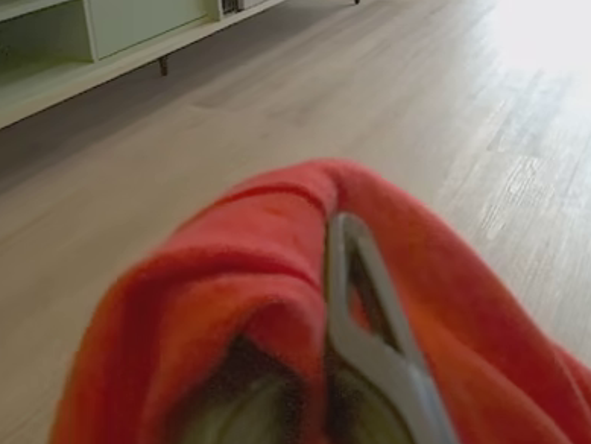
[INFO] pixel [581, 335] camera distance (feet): 3.3
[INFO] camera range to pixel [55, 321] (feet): 3.6
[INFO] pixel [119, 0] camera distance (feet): 5.1
